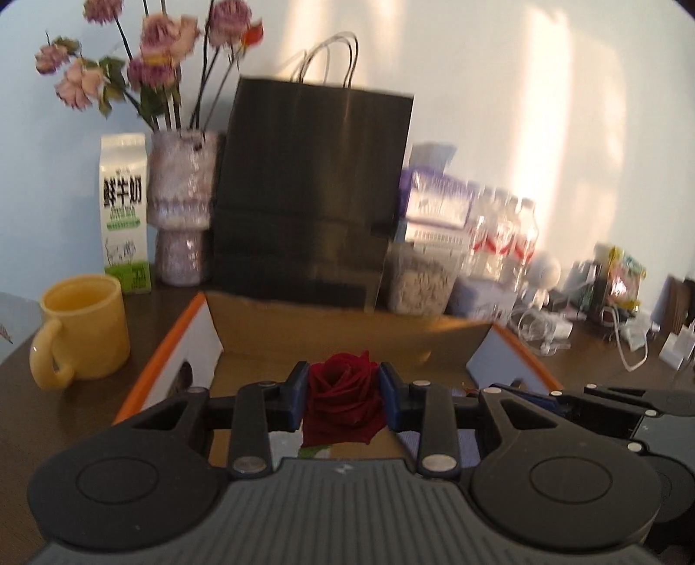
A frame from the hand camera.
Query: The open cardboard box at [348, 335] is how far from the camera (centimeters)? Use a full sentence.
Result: From the viewpoint of this photo, the open cardboard box at [348, 335] is 33.5 centimeters away.
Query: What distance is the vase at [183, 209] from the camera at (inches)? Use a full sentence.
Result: Seen from the camera, the vase at [183, 209] lies at a depth of 16.4 inches.
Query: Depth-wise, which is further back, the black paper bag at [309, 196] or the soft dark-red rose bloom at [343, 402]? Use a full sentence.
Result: Of the black paper bag at [309, 196] and the soft dark-red rose bloom at [343, 402], the one farther from the camera is the black paper bag.
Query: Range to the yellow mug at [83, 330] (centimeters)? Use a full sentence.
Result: The yellow mug at [83, 330] has a depth from the camera of 21.9 centimeters.
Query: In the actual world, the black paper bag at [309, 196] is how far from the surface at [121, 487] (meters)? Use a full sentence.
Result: The distance of the black paper bag at [309, 196] from the surface at [121, 487] is about 0.431 meters.
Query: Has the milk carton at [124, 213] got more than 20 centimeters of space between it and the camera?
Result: Yes
